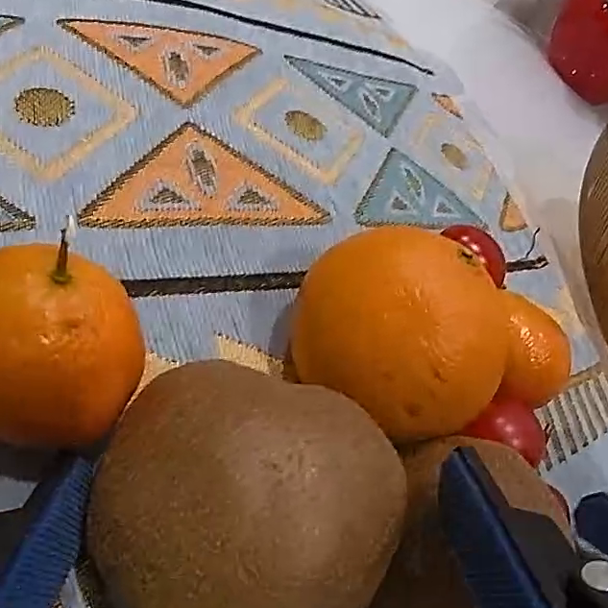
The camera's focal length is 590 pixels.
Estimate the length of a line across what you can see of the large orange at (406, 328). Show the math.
True span ≈ 5.7 cm
Edges: (311, 266), (497, 388)
Span in the image = √((497 - 311)² + (388 - 266)²) = 222 px
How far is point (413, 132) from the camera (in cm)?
26.9
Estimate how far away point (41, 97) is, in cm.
16.5
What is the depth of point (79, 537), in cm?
10.1
